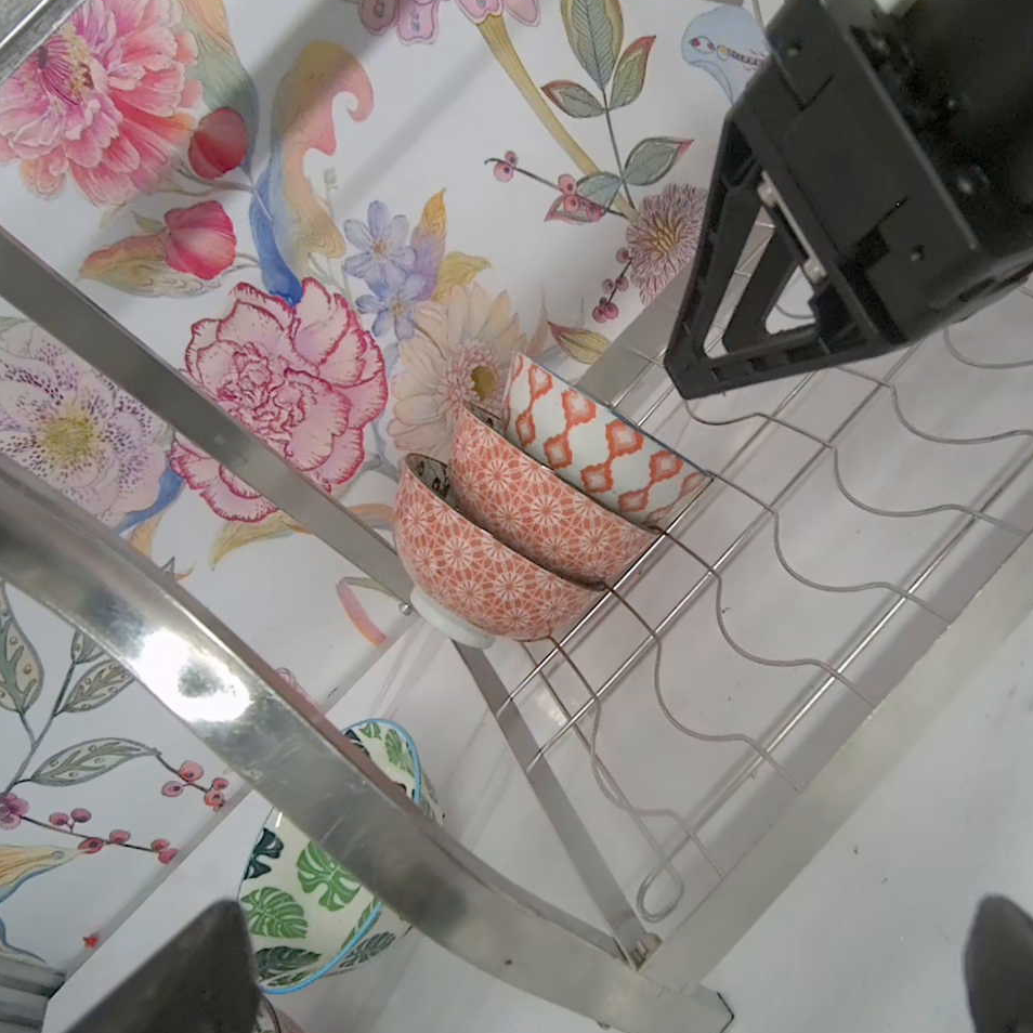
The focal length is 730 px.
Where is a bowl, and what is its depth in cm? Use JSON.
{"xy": [567, 427], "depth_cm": 31.9}
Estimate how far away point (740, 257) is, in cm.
20.3
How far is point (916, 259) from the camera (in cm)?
14.1
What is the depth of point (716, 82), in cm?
53.7
